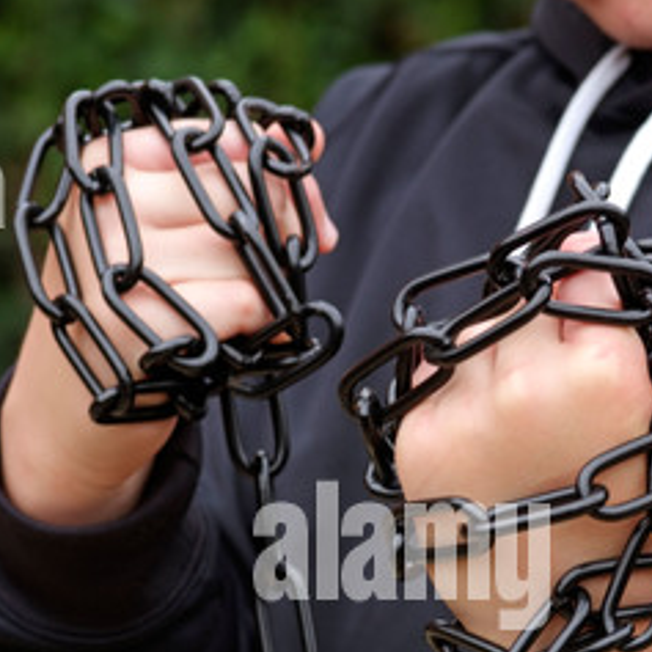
The span of the white drawstring at (570,133) from edge to edge is 9 mm.
The white drawstring at (570,133) lies at roughly 1011 mm from the camera.
